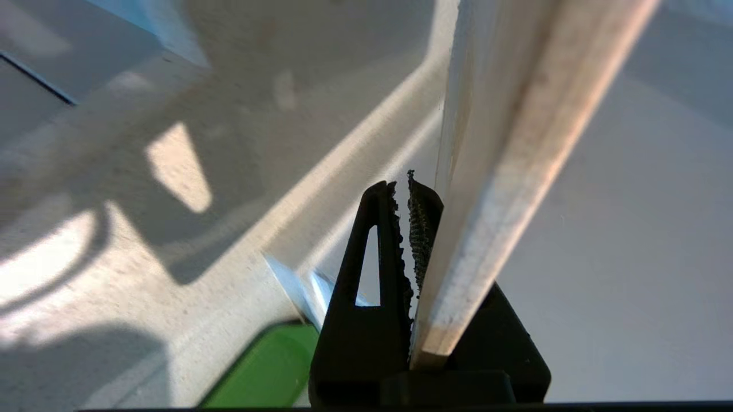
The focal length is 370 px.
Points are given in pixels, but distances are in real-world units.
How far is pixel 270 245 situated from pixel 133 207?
153mm

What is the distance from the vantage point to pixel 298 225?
36.4cm

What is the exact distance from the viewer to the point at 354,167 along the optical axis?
1.295 feet

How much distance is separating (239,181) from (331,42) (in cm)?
12.8

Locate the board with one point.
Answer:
[515,143]

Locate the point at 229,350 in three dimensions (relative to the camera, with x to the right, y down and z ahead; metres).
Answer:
(-0.147, 0.151, 0.391)

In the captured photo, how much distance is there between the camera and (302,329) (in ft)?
1.48

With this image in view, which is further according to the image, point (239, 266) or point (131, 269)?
point (239, 266)

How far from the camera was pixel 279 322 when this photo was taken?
0.45 meters

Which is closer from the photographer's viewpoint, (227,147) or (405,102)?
(227,147)

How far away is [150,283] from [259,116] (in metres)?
0.14

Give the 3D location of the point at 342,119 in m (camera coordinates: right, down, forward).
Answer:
(-0.024, -0.085, 0.355)

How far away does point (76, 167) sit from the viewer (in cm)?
17.6

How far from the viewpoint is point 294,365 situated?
0.43 m

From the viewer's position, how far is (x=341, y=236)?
1.193ft

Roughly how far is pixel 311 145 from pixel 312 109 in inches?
1.40

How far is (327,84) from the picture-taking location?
30.7 centimetres

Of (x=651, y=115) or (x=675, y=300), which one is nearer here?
(x=675, y=300)
